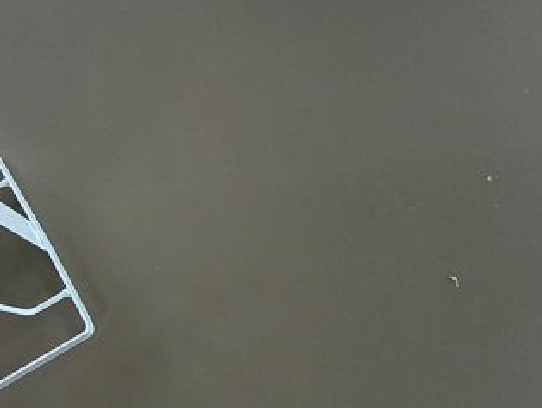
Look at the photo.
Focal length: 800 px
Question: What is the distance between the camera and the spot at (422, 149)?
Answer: 48.1 cm

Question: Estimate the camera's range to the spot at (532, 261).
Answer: 46.4 cm

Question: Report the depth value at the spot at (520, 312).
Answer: 45.7 cm

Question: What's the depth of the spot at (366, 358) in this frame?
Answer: 45.3 cm

